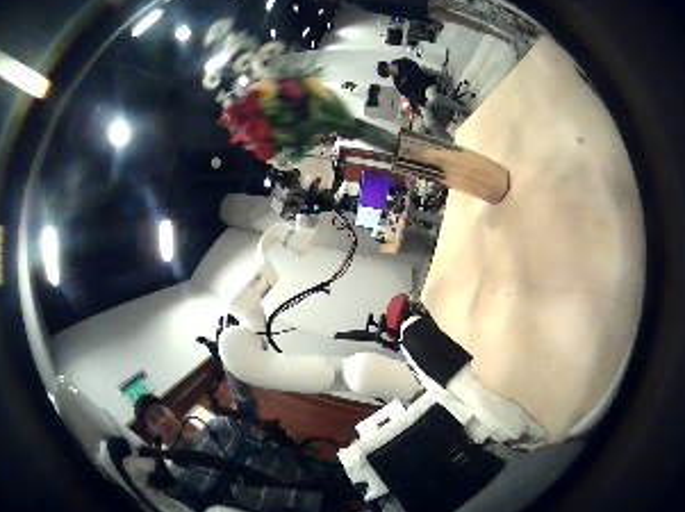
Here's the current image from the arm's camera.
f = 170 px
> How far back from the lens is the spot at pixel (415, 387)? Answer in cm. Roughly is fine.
34
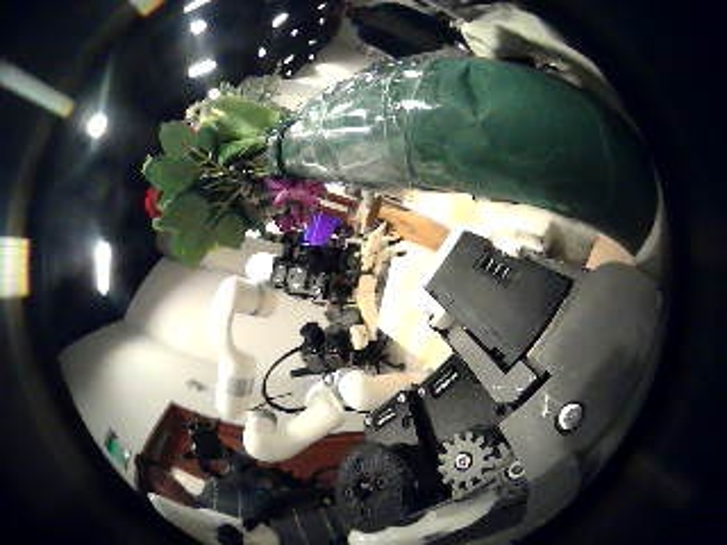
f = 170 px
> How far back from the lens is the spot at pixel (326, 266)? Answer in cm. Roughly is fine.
28
